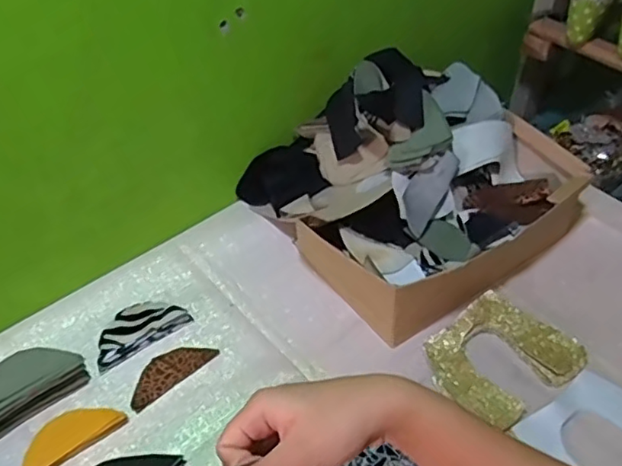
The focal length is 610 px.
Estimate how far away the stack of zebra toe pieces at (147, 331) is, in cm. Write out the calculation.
Endpoints: (97, 363), (187, 310)
True span ≈ 12.4 cm
Apparent span = √((187 - 97)² + (363 - 310)²) = 104 px
Distance = focal length · true span / apparent span = 610 · 12.4 / 104 = 72.7 cm
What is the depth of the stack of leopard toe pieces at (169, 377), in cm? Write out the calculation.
Endpoints: (133, 410), (217, 349)
True span ≈ 11.8 cm
Apparent span = √((217 - 133)² + (410 - 349)²) = 104 px
Distance = focal length · true span / apparent span = 610 · 11.8 / 104 = 69.2 cm
